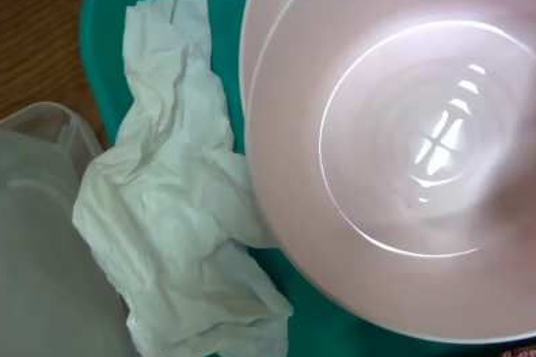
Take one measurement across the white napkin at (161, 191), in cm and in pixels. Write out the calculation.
Real span ~ 12.3 cm
Edge pixels: (123, 53), (207, 354)
Span in the image = sqrt((207 - 123)**2 + (354 - 53)**2) = 313 px
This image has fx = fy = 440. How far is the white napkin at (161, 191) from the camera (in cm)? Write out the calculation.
Depth = focal length * real span / span in the image = 440 * 12.3 / 313 = 17.3 cm
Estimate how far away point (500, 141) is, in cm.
15.6
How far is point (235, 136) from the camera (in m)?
0.181
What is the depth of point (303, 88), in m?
0.161
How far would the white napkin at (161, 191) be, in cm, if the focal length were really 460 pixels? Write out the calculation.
Depth = focal length * real span / span in the image = 460 * 12.3 / 313 = 18.1 cm
